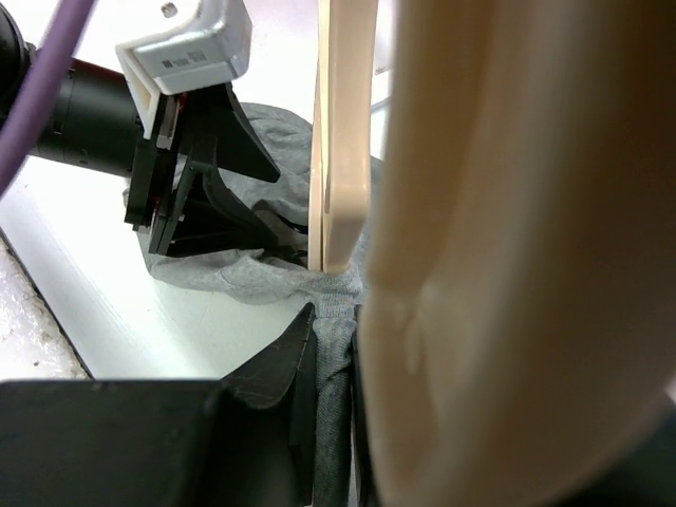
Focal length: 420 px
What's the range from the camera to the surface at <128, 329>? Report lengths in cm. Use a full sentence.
Relative to the camera, the surface at <128, 329> sits at a depth of 42.5 cm.
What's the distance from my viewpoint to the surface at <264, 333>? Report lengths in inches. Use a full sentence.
The surface at <264, 333> appears at a camera distance of 17.3 in.
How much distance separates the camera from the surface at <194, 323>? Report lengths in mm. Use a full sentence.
The surface at <194, 323> appears at a camera distance of 433 mm.
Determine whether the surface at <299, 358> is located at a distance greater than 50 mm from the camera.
yes
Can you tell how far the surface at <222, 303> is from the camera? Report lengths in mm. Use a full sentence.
Measured from the camera, the surface at <222, 303> is 439 mm away.
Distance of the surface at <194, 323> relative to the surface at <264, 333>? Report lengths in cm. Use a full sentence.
distance from the surface at <264, 333> to the surface at <194, 323> is roughly 7.3 cm
